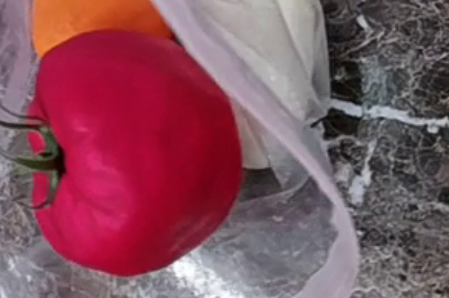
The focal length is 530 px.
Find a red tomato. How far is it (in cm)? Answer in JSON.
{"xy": [139, 120], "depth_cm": 14.2}
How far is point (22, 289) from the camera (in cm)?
27.6
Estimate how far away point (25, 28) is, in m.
0.34
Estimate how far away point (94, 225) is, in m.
0.14
